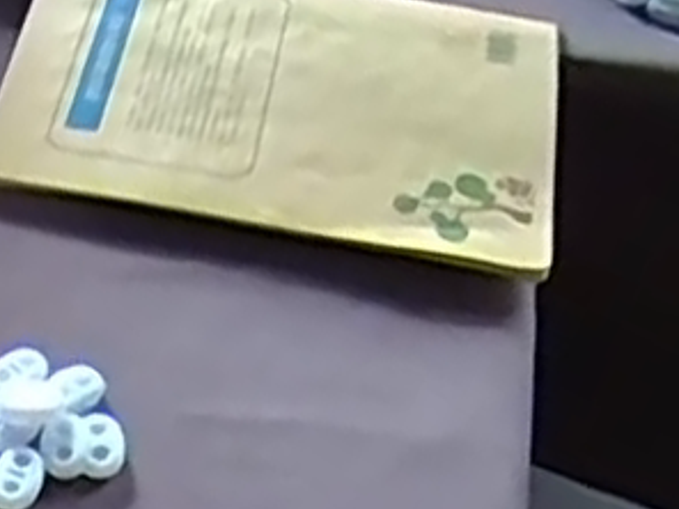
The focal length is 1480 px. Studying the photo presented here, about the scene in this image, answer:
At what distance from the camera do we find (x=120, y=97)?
566 millimetres

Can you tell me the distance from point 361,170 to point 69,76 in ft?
0.39

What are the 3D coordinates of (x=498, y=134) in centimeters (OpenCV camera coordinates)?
(5.9, -4.5, 57.6)

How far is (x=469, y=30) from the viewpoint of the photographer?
61.8cm

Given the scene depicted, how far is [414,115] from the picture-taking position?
0.57 meters

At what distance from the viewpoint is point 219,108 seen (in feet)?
1.85

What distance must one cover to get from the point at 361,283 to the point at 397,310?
0.02 meters

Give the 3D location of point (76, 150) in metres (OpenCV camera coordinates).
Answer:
(-0.097, -0.039, 0.545)

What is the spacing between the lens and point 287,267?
20.88 inches

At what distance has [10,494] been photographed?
1.439ft

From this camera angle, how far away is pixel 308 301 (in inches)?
20.65

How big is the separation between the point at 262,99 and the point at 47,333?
135 millimetres

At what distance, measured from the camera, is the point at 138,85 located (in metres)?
0.57

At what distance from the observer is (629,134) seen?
0.66 m

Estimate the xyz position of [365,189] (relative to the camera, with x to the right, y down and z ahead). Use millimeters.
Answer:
(9, -24, 552)

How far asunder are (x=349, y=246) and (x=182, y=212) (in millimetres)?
61

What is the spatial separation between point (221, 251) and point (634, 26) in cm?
22.1

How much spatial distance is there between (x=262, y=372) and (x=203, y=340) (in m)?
0.03
